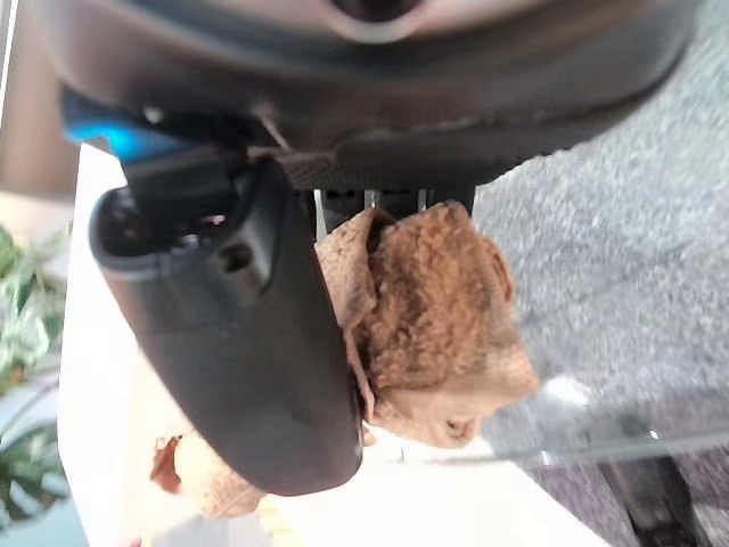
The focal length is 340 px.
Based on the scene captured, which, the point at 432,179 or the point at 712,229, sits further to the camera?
the point at 712,229

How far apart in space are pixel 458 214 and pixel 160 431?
0.418 feet

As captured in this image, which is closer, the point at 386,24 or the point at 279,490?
the point at 386,24

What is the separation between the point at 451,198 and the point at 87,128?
0.068m

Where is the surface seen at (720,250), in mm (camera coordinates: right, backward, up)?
(371, -348, 33)

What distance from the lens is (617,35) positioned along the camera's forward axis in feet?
0.137

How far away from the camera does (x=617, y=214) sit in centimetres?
40.8

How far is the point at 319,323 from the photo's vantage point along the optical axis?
7.0cm

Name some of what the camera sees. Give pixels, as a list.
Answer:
- brown cloth [440, 312]

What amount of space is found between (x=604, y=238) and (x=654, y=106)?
0.154 meters

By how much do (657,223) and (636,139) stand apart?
0.336ft

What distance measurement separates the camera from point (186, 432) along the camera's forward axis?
0.387ft

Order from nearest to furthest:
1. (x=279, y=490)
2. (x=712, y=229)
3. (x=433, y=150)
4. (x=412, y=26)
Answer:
(x=412, y=26) → (x=433, y=150) → (x=279, y=490) → (x=712, y=229)

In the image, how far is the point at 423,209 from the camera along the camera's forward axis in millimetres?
81

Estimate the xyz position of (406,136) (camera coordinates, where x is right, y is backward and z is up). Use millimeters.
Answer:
(8, -57, 24)

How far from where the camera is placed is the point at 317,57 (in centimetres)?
4.4

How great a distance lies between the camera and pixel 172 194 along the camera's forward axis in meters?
0.054

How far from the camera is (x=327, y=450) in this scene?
8.2cm
